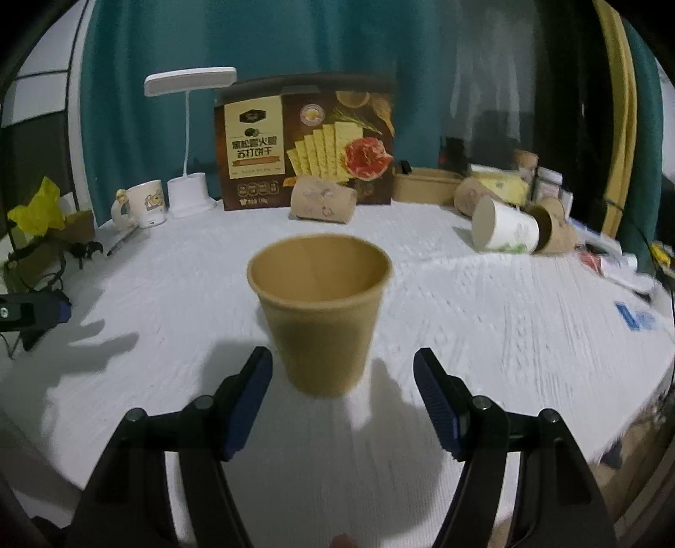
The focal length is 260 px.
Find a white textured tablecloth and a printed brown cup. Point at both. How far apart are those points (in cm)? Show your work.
White textured tablecloth: at (169, 295), depth ≈ 23.3 cm
Printed brown cup: at (323, 205), depth ≈ 36.8 cm
Difference across the image ≈ 20.3 cm
Depth difference = 36.8 − 23.3 = 13.5 cm
Distance = √(difference across the image² + depth difference²) = √(20.3² + 13.5²) = 24.4 cm
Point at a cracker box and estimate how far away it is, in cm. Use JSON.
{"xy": [304, 139], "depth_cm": 40.5}
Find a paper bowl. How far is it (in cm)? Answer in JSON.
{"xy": [422, 188], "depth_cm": 47.2}
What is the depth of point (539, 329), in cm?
18.4
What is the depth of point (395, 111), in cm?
46.2
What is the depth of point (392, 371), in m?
0.165
